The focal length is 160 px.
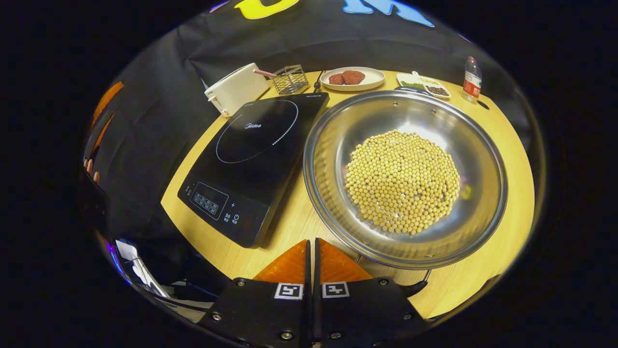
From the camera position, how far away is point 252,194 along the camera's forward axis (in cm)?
20.8

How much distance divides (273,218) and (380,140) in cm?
21.8

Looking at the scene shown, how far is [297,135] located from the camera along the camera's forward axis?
0.243 meters

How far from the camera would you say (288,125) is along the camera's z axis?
0.265m

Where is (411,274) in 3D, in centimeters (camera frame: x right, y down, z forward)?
(13.1, 14.1, 12.8)

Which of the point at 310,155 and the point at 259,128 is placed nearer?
the point at 310,155

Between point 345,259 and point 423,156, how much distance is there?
7.78 inches

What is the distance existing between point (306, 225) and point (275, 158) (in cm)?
12.1

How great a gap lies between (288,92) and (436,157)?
0.435 m

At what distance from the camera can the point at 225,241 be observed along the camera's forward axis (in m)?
0.225

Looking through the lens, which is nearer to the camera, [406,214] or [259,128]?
[406,214]

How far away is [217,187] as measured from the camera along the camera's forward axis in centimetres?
23.4

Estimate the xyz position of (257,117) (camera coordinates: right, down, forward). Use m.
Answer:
(-0.119, -0.156, 0.315)

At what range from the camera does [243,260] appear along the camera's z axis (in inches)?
7.87

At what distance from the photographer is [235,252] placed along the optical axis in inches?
8.28

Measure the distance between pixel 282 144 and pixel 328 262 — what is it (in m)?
0.202

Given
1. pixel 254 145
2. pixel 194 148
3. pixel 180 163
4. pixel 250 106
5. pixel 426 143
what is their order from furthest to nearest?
pixel 180 163 → pixel 194 148 → pixel 250 106 → pixel 254 145 → pixel 426 143

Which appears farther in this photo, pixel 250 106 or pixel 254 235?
pixel 250 106

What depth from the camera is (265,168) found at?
22.5 centimetres

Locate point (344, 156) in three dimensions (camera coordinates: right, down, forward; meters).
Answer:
(0.050, -0.035, 0.222)

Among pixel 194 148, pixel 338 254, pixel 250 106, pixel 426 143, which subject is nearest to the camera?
pixel 338 254

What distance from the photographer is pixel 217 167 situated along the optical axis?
0.260 m

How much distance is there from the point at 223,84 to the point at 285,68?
216 mm
